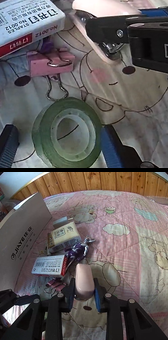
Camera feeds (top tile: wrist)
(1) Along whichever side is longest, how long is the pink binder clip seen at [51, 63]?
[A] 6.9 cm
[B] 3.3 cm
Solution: B
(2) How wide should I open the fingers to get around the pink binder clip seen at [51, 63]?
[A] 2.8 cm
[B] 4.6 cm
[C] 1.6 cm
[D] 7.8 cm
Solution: C
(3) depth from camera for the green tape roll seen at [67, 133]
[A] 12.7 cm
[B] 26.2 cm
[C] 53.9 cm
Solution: A
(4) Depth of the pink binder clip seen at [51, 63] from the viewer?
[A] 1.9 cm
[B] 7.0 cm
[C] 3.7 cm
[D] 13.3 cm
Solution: D
